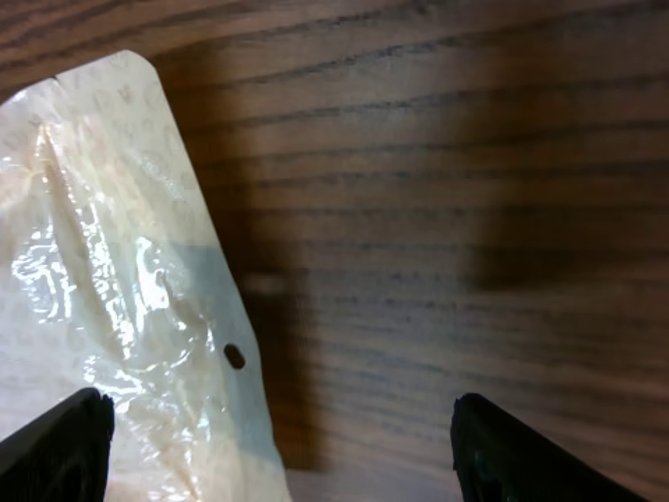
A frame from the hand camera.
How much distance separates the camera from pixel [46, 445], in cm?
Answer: In this image, the depth of pixel [46, 445] is roughly 6.6 cm.
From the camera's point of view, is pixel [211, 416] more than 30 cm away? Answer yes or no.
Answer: no
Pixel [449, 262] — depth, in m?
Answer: The distance between the lens and pixel [449, 262] is 0.115 m.
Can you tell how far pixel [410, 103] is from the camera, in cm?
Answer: The depth of pixel [410, 103] is 10.2 cm.
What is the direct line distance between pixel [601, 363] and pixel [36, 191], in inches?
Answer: Going straight from pixel [601, 363] to pixel [36, 191] covers 5.9 in.
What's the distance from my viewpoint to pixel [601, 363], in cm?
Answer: Pixel [601, 363] is at a depth of 11.7 cm.
